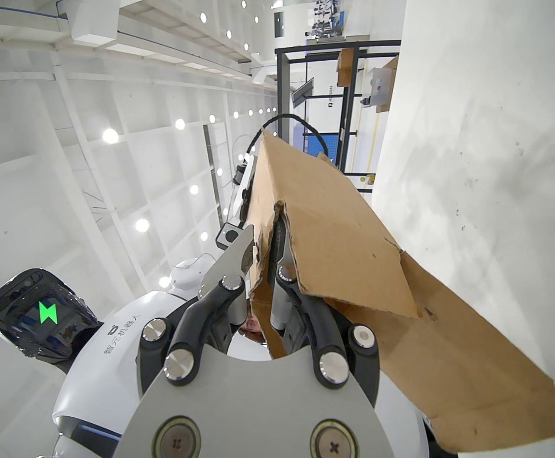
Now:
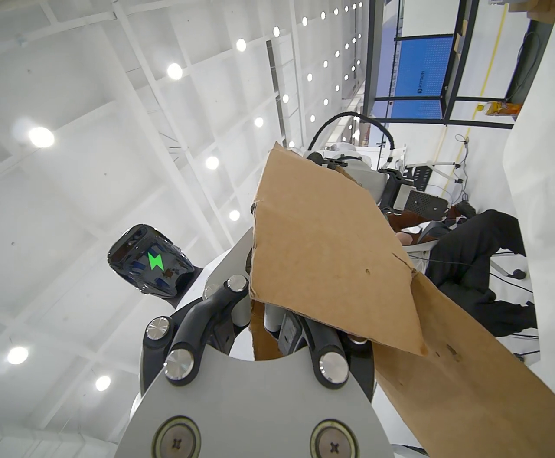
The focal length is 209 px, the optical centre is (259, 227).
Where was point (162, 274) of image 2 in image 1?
[58, 333]
